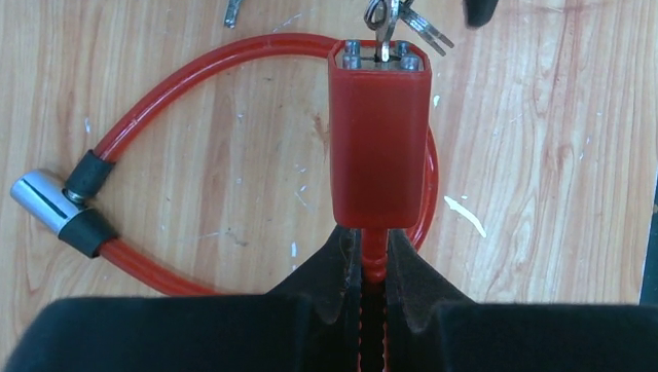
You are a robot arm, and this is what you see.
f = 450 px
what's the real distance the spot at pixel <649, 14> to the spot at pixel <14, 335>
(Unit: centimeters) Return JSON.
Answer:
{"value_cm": 44.1}
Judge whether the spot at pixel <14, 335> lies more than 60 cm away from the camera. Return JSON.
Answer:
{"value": false}
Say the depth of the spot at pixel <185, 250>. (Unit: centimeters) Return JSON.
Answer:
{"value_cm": 28.8}
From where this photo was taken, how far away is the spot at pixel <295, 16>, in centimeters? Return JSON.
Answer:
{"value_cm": 27.1}
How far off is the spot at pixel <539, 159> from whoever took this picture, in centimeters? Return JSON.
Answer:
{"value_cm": 25.4}
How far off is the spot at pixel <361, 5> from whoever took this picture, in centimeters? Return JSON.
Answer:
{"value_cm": 26.5}
